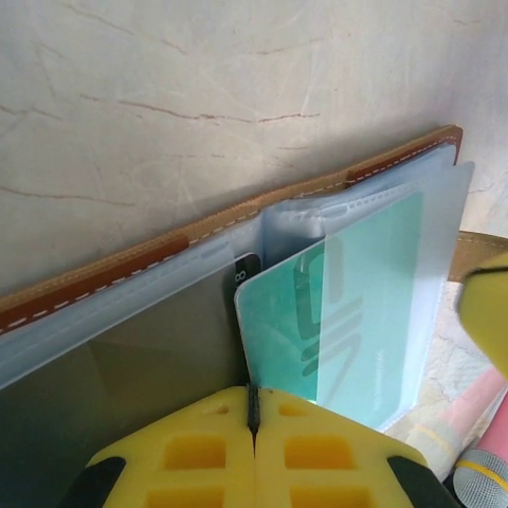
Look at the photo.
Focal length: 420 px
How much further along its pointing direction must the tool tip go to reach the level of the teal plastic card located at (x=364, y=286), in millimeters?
17 mm
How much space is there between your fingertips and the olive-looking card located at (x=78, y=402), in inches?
1.7 in
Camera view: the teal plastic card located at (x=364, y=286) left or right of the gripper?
right
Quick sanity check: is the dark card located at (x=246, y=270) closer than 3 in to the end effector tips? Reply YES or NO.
YES
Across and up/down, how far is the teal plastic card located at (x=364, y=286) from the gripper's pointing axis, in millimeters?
26 mm right; 23 mm up
